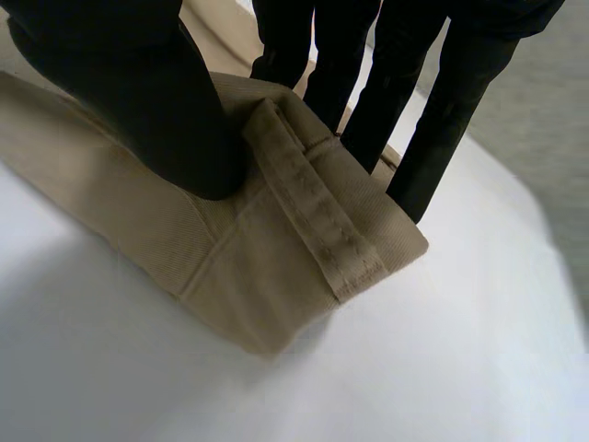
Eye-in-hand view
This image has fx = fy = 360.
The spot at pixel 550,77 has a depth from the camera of 52 centimetres.
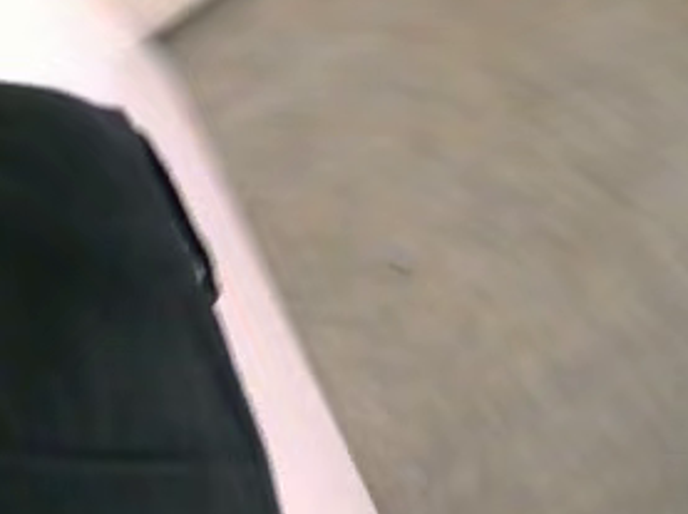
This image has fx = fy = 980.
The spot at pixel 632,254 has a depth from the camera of 73 centimetres.
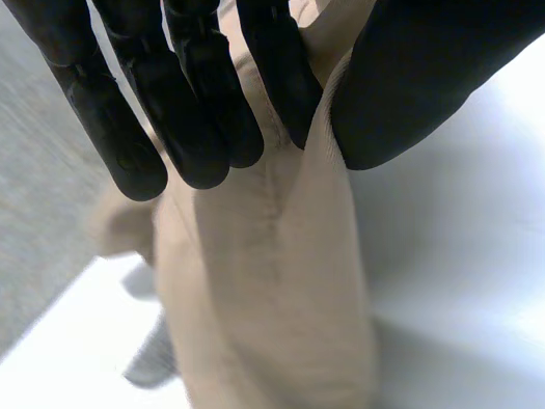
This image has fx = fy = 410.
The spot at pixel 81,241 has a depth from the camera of 60 centimetres.
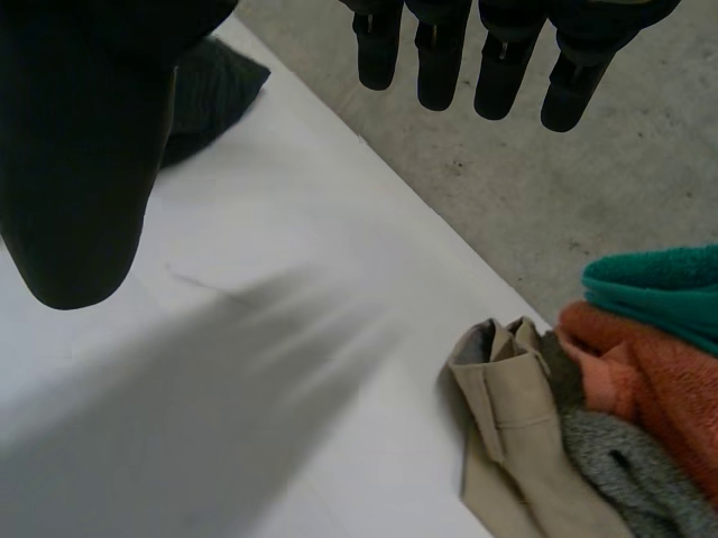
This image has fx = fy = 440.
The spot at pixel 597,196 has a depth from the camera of 60 centimetres.
